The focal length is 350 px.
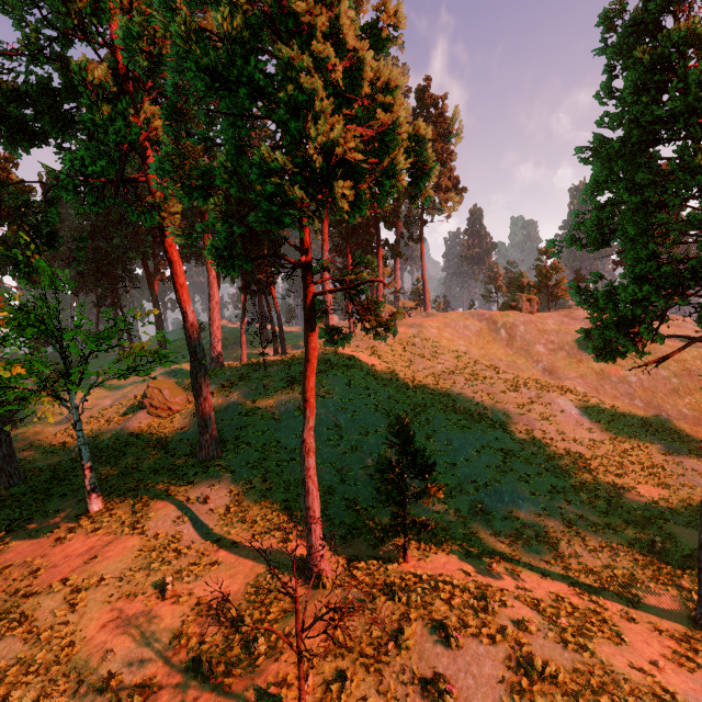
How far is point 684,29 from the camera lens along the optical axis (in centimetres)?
1086

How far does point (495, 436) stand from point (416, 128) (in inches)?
857

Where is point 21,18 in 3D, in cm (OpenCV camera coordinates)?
(-1527, -1543, 1627)

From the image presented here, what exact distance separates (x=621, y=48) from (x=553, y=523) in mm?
21059

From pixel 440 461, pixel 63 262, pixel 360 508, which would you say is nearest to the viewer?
pixel 360 508

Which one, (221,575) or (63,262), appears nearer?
(221,575)

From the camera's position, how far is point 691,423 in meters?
29.5

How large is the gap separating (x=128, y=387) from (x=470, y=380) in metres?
37.1

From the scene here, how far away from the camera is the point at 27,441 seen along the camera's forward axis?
30.2 m

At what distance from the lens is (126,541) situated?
14.2 metres

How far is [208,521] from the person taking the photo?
53.0 ft

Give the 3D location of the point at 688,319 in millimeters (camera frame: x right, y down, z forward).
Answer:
(53242, -4935, 55406)

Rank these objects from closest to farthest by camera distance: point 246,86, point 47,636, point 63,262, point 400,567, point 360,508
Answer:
point 246,86 < point 47,636 < point 400,567 < point 360,508 < point 63,262

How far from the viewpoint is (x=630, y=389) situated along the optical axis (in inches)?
1314

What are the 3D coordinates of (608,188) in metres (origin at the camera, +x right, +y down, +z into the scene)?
(9.58, -6.07, 13.07)

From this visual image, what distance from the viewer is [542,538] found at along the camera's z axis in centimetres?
1833

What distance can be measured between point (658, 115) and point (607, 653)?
1695cm

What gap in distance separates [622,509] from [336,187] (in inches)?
960

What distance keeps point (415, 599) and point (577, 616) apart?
7245mm

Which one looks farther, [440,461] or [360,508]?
[440,461]

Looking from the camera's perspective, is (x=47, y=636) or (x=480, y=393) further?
(x=480, y=393)

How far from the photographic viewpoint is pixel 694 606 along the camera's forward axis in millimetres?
14703

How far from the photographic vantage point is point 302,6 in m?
8.07
